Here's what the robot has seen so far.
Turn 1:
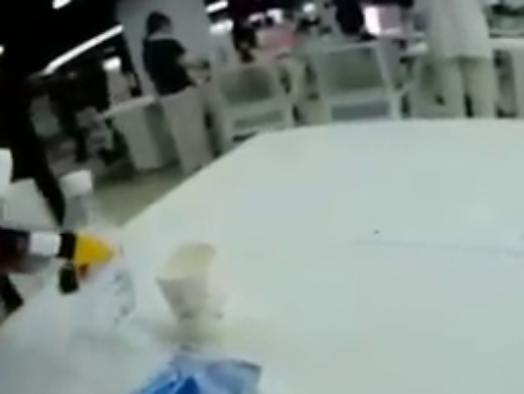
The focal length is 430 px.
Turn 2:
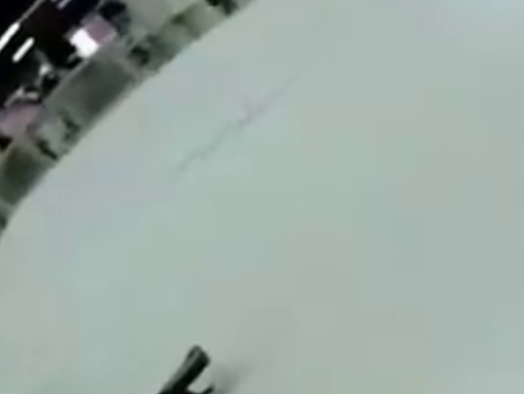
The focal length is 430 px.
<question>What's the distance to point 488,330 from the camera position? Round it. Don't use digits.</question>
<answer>Twelve centimetres.</answer>
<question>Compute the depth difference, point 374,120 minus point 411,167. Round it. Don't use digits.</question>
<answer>Five centimetres.</answer>
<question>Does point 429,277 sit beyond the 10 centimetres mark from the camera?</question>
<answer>Yes.</answer>
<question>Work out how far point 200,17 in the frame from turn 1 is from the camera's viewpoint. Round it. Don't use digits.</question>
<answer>Five hundred twenty-one centimetres.</answer>
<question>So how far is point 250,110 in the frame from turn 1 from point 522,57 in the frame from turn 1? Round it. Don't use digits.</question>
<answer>One hundred ninety-three centimetres.</answer>
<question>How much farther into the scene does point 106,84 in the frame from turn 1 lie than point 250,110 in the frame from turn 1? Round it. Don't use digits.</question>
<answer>One hundred seventy-three centimetres.</answer>
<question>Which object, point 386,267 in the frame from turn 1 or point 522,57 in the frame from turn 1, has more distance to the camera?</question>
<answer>Point 522,57 in the frame from turn 1.</answer>
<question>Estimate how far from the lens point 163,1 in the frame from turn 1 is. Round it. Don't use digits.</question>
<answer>Four hundred ninety-seven centimetres.</answer>
